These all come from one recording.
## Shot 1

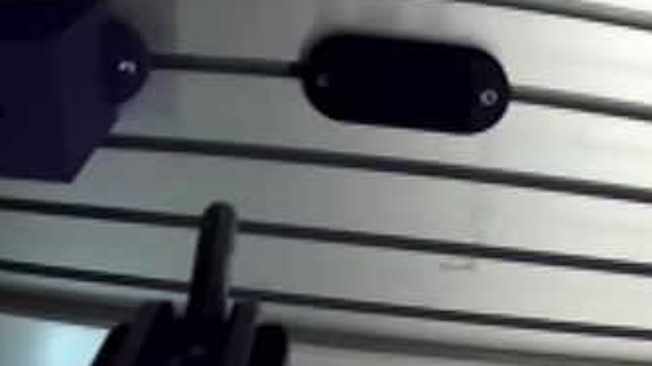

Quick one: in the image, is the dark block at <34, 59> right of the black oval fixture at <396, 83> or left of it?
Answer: left
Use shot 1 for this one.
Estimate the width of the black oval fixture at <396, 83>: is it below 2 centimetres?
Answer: no
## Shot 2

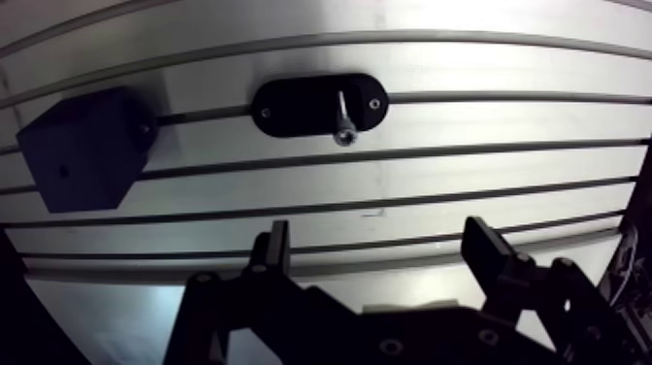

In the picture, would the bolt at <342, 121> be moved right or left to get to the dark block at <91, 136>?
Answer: left
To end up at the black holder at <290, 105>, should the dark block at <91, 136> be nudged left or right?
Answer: right
